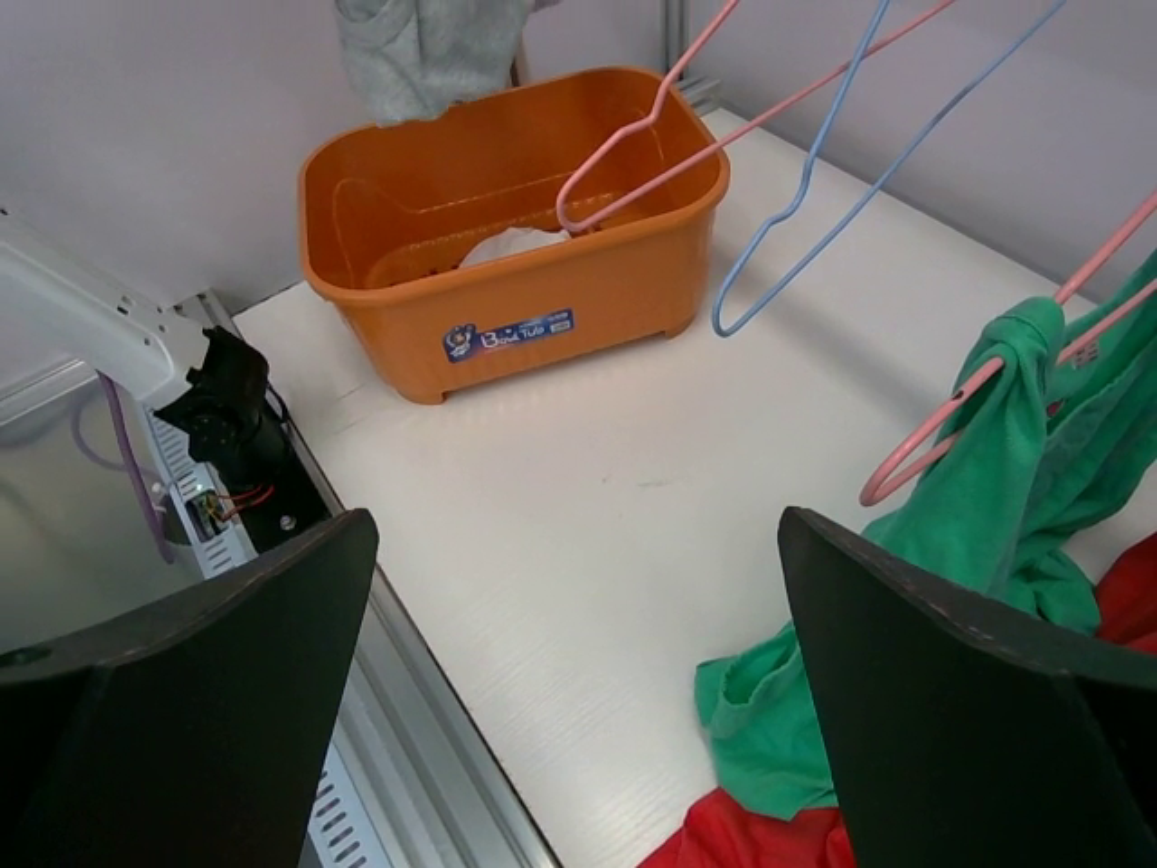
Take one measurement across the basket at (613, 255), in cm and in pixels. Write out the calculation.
Actual span ≈ 35.9 cm
Edges: (314, 288), (729, 181)
Span in pixels = √((729 − 314)² + (288 − 181)²) = 429 px
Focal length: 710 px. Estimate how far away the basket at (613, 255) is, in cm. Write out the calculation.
Distance from the camera = focal length × actual span / span in pixels = 710 × 35.9 / 429 = 59.4 cm
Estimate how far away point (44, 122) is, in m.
0.660
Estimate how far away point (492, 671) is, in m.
0.543
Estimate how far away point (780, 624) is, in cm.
54.1
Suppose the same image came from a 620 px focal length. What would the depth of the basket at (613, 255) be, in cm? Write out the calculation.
Distance from the camera = focal length × actual span / span in pixels = 620 × 35.9 / 429 = 51.9 cm
